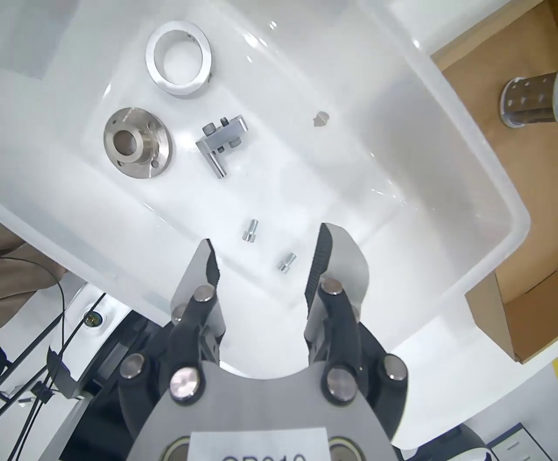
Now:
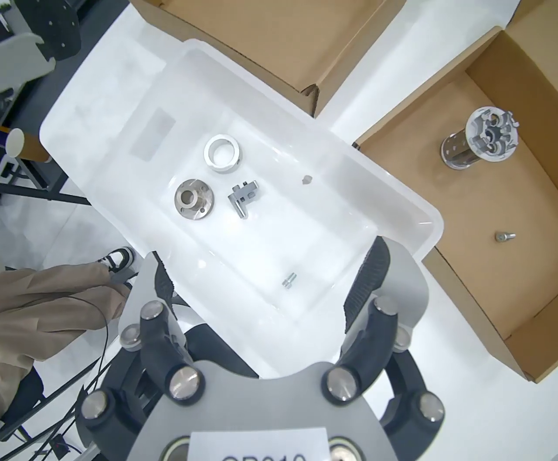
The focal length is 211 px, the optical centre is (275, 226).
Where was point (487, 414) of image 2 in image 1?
[461, 370]
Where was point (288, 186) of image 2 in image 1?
[291, 129]
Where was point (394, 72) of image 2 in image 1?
out of view
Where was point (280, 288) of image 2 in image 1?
[274, 272]
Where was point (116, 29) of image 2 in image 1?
out of view
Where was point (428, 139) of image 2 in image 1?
[492, 78]
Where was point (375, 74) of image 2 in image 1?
out of view
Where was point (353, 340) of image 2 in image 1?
on the gripper
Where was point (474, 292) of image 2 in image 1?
hidden
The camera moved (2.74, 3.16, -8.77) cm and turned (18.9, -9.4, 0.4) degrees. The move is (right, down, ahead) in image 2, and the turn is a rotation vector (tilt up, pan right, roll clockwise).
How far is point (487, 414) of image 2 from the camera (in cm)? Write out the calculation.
Match in image 1: (461, 370)
Lens distortion: too large to triangulate
Depth by eye ~ 24.2 cm
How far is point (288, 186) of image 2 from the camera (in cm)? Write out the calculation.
Match in image 1: (291, 129)
Lens distortion: small
Without the rotation = (291, 129) rotated by (-18.9, 9.4, -0.4) degrees = (323, 203)
Disparity in x = 323 - 288 = 35 px
Pixels from centre = 323 - 275 = 48 px
Depth = (focal length * move right - pixels from centre * move ahead) / disparity = (211 * 2.74 - 48 * (-8.77)) / 35 = (578.14 - (-420.96)) / 35 = 999.1 / 35 = 28.5 cm
